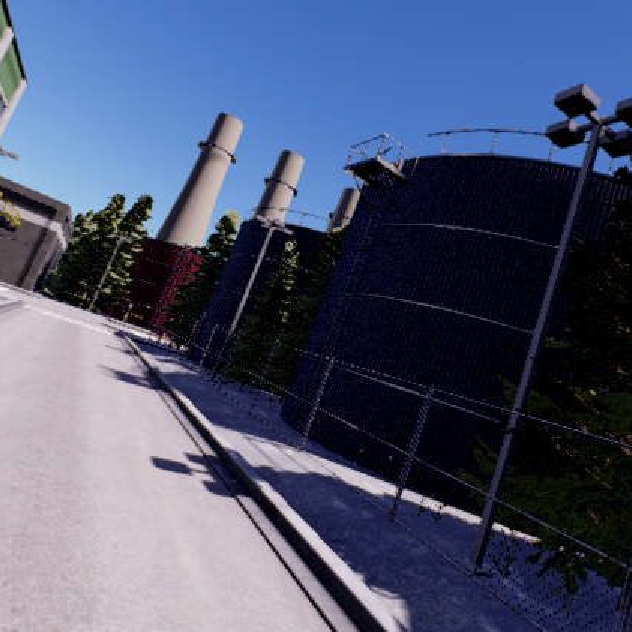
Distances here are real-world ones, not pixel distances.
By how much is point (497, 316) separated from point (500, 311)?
19cm

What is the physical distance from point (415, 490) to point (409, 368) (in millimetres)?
3981

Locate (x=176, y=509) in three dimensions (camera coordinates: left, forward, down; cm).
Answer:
(212, 777, 299)

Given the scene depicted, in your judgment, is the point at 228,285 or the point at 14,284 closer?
the point at 228,285

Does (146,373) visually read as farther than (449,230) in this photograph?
Yes

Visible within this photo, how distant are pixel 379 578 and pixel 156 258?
65144mm

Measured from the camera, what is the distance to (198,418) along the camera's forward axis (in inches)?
570

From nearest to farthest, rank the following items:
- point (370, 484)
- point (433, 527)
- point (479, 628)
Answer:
point (479, 628) < point (433, 527) < point (370, 484)

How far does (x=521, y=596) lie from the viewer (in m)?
8.58

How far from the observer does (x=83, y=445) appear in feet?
31.0

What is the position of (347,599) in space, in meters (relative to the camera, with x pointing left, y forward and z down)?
(-0.42, 6.17, 3.57)

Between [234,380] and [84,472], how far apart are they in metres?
26.8

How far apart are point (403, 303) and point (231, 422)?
7.50 m

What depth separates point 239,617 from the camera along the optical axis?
533 cm

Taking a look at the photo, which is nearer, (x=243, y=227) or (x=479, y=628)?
(x=479, y=628)

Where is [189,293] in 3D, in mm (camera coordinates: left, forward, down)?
(11871, 47229, -2239)

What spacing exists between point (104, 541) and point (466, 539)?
853cm

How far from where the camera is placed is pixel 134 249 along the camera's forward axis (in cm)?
6561

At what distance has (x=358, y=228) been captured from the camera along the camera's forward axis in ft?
71.8

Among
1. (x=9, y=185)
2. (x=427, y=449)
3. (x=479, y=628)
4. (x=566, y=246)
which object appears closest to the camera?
(x=479, y=628)

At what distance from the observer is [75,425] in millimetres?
10582

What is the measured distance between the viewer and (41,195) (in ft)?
190

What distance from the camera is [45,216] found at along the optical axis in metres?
58.4
